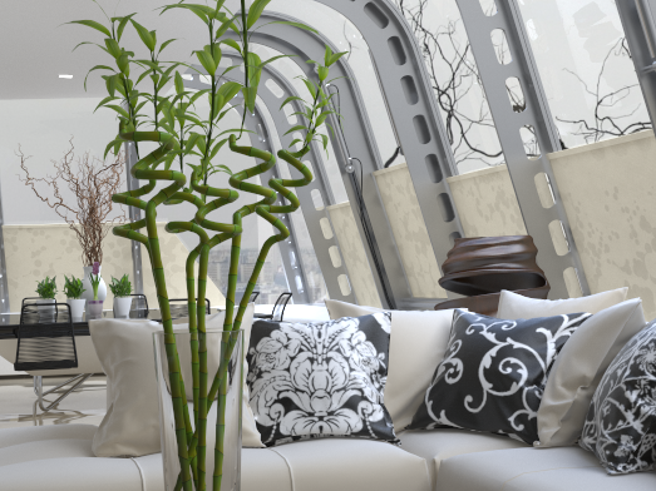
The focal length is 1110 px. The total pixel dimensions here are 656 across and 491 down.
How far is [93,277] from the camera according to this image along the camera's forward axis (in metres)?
9.86

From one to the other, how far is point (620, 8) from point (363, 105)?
14.6ft

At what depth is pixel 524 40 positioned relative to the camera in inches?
257

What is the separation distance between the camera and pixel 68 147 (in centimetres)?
1243

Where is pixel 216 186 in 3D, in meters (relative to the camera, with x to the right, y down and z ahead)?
(-1.27, -0.68, 12.62)

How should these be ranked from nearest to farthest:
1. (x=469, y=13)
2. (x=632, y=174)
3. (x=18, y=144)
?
(x=632, y=174)
(x=469, y=13)
(x=18, y=144)

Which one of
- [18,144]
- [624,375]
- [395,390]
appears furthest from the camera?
[18,144]

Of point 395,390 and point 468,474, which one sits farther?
point 395,390

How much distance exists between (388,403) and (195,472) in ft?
5.82

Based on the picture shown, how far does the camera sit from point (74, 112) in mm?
12263

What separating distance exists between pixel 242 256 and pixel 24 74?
152 inches

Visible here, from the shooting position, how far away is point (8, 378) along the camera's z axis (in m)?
12.4

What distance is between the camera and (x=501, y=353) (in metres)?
3.87

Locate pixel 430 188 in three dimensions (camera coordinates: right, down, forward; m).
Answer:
(0.74, -0.41, 8.04)

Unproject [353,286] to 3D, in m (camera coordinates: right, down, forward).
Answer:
(0.25, 0.40, 11.02)

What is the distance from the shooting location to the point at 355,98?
9407mm

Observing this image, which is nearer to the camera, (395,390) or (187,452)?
(187,452)

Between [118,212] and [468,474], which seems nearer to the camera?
[468,474]

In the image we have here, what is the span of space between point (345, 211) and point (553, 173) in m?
4.09

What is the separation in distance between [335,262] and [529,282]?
547cm

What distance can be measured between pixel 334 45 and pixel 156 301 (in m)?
4.72

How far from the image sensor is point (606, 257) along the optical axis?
6.31 m

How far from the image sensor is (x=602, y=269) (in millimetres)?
6393
